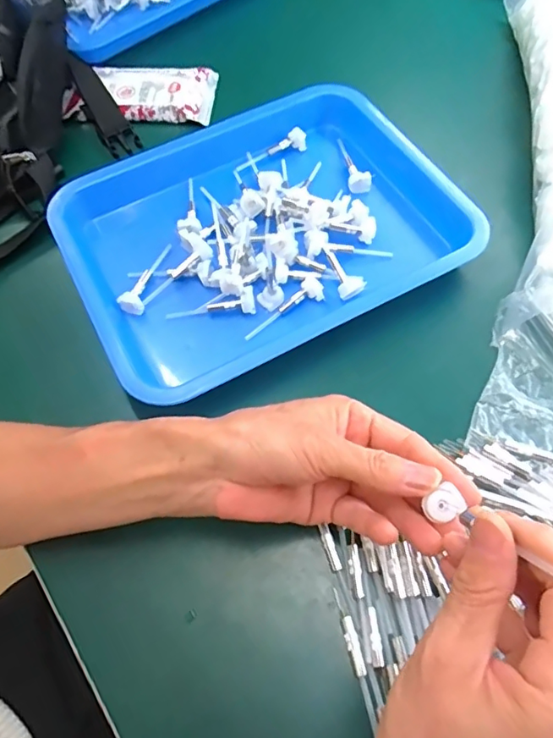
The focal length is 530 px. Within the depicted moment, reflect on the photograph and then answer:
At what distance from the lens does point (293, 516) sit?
0.289 m

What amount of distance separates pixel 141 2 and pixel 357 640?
2.157ft

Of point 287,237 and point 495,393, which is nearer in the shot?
point 495,393

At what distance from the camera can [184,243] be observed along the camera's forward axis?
41.9 centimetres

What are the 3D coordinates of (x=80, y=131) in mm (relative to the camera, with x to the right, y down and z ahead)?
(-188, -227, 512)

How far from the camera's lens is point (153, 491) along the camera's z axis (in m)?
0.280

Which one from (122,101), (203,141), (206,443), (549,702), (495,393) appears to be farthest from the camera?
(122,101)

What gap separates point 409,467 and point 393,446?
0.078 ft

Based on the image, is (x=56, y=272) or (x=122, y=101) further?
(x=122, y=101)

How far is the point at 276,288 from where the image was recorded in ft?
1.263

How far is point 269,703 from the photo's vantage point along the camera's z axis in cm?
27.9

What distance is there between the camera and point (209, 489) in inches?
10.76

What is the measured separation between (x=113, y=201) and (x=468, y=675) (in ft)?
1.339

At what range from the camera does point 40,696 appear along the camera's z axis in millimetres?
369

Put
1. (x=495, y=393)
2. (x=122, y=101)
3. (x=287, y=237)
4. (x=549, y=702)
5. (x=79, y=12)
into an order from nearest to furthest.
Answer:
(x=549, y=702)
(x=495, y=393)
(x=287, y=237)
(x=122, y=101)
(x=79, y=12)

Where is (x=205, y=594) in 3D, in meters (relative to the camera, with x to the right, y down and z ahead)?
(-0.040, 0.128, 0.302)

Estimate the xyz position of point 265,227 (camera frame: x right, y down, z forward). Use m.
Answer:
(-0.008, -0.111, 0.419)

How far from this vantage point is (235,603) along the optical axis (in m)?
0.301

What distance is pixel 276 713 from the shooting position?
277mm

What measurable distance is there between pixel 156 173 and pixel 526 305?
1.004 feet

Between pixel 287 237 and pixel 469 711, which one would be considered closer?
pixel 469 711

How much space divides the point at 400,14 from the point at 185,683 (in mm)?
689
